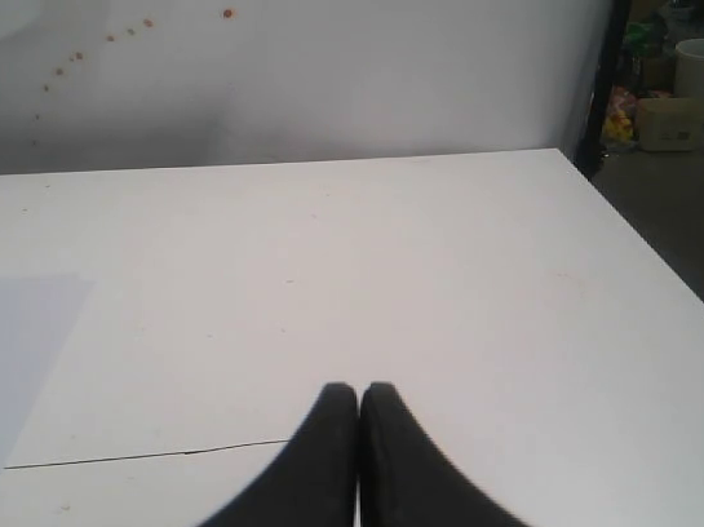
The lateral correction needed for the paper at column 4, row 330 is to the left.
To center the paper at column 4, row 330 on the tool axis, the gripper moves 23.6 cm left and 11.0 cm down.
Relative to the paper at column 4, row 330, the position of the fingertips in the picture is lower.
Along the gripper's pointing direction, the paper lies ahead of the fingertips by 30.5 cm.
